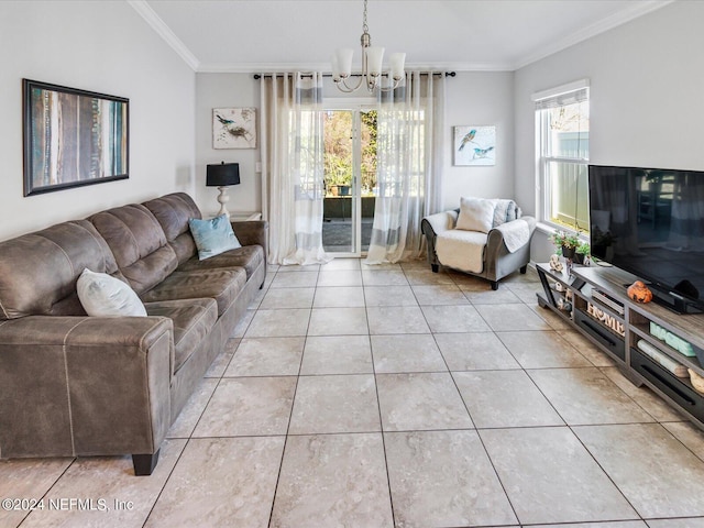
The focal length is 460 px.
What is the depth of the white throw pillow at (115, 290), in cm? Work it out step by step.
Edge pixels: (78, 298), (140, 298)
Physical size ≈ 30.7 cm
Size in pixels = 140 - 78 = 62 px
Distance from the camera = focal length * physical size / size in pixels = 460 * 30.7 / 62 = 227.8 cm
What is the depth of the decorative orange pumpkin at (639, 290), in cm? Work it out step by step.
Edge pixels: (626, 292), (651, 292)
Physical size ≈ 15.1 cm
Size in pixels = 651 - 626 = 25 px
Distance from the camera = focal length * physical size / size in pixels = 460 * 15.1 / 25 = 277.8 cm
